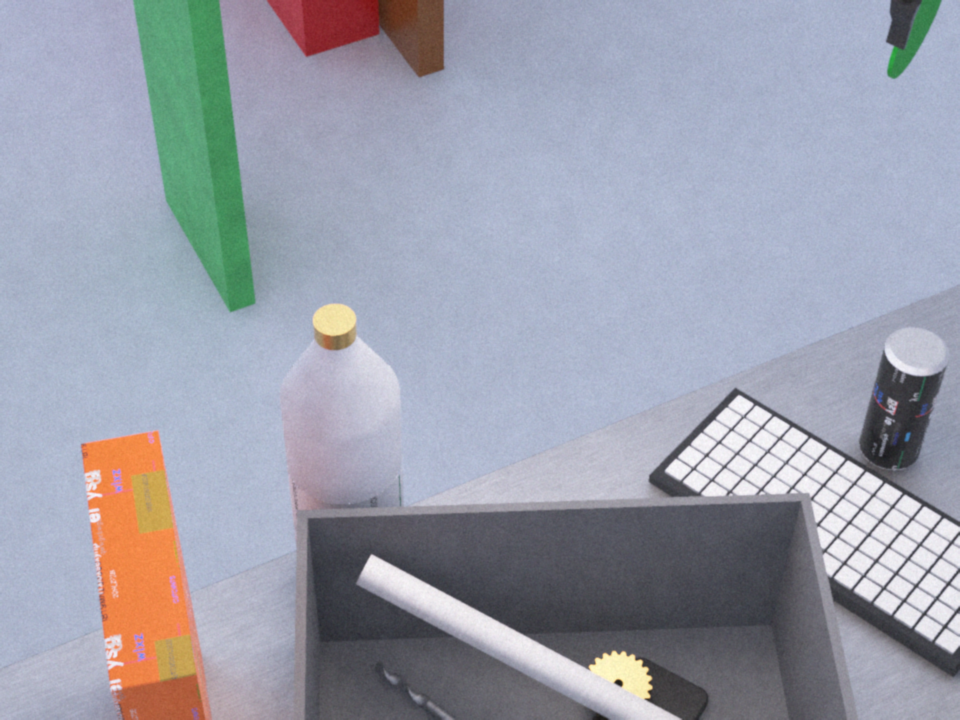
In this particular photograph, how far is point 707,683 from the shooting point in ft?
4.67

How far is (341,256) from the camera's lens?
2817 mm

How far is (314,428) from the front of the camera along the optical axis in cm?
129.0

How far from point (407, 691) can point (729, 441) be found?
0.37 m

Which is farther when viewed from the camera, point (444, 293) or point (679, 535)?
point (444, 293)

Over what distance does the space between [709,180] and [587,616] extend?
1.61m

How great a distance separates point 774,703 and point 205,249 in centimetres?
153.5

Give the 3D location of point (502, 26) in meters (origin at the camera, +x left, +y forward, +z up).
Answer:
(-0.040, 3.200, 0.592)

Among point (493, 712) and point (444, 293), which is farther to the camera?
point (444, 293)

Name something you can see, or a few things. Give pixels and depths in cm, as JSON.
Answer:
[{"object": "box", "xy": [143, 583], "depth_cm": 114.8}, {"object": "can", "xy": [903, 398], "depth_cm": 149.6}]

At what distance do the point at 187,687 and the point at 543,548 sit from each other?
34.5cm

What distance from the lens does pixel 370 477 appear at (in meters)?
1.33

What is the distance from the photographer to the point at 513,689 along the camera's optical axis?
1419 millimetres

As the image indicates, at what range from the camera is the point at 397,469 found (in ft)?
4.47

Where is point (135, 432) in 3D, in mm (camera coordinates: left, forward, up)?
(493, 2579, -104)

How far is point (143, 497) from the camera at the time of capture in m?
1.19

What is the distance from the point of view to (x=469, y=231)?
9.373 feet

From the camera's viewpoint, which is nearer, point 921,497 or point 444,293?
point 921,497
